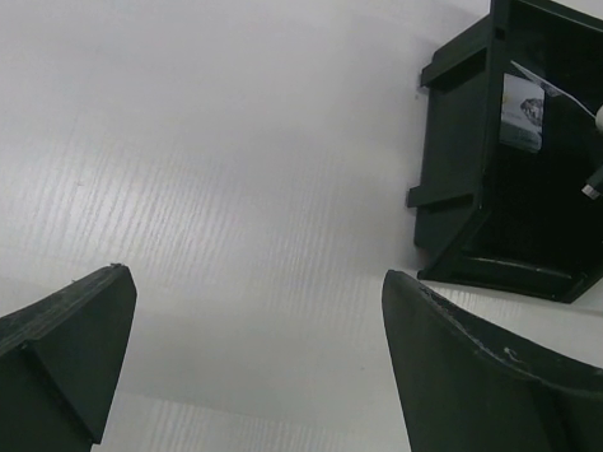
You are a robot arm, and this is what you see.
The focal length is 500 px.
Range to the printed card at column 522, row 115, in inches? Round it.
That's 15 in.

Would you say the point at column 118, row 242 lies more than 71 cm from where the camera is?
No

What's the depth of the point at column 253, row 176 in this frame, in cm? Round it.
Estimated at 32 cm.

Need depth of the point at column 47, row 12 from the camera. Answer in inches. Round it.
The point at column 47, row 12 sits about 11 in away.

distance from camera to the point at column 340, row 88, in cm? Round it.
34 cm, roughly.

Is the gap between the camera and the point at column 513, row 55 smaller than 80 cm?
Yes

